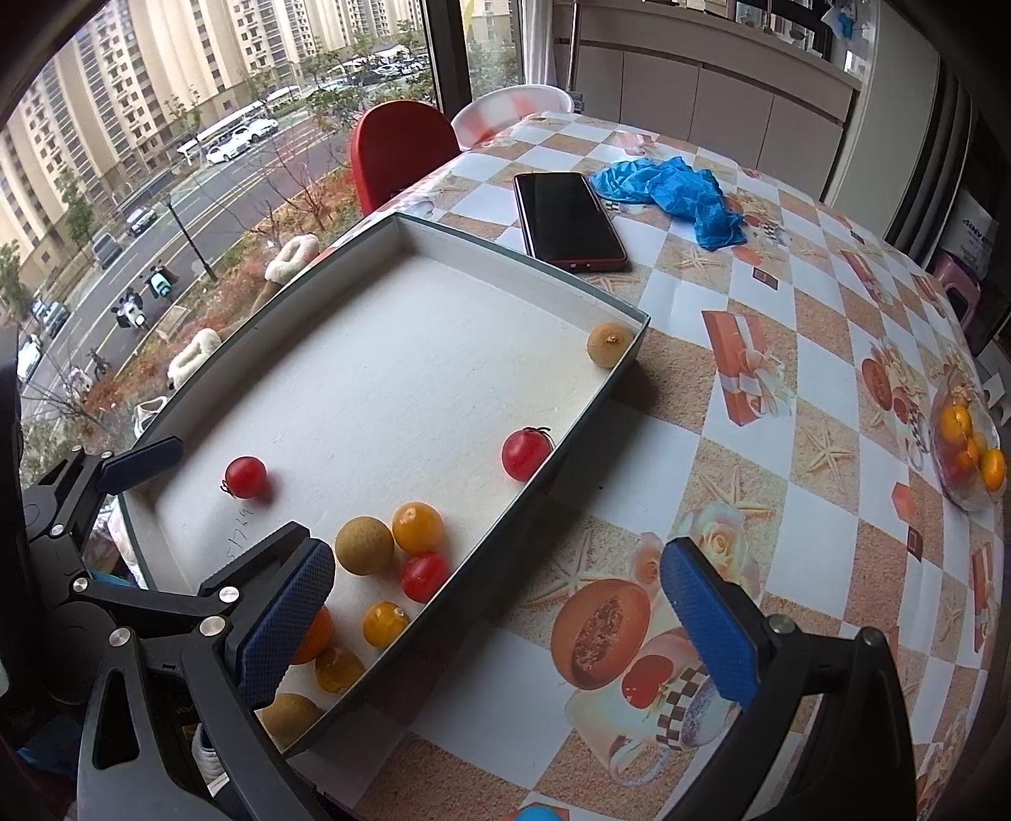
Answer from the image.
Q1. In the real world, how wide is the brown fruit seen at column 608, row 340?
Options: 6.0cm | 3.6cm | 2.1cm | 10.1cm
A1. 2.1cm

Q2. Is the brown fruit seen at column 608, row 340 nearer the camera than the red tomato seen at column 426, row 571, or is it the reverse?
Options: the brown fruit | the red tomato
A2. the red tomato

